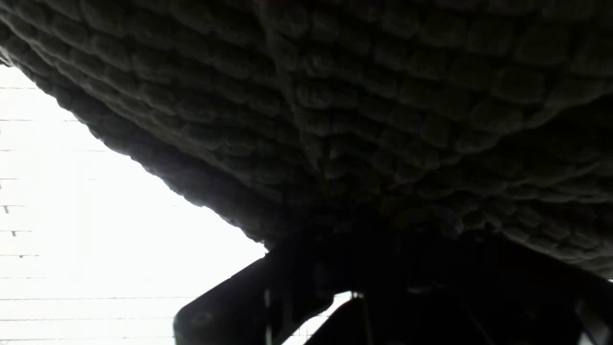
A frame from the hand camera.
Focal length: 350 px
**Question:** How far back from the lens is point x=377, y=190?
**Answer:** 12.1 cm.

**Question:** is point x=413, y=222 further away than 5.6 cm from cam
True or false?
**Answer:** True.

**Question:** Taking 6 cm as the threshold, is point x=317, y=273 beyond it from the camera? True or false?
**Answer:** True.

**Question:** what is distance of point x=503, y=230 to the camera
**Answer:** 12.7 cm.

**Question:** I want to know how far point x=210, y=320 is from point x=377, y=190.
**Answer:** 6.7 cm.

**Question:** Checking: how far is point x=210, y=320 from my camera right now?
**Answer:** 8.3 cm.

**Question:** I need the actual distance from point x=503, y=230 to point x=413, y=222, not the on-screen one.
**Answer:** 3.3 cm.

**Question:** From the camera's point of view, which is nearer: point x=240, y=324 or point x=295, y=224?
**Answer:** Point x=240, y=324.

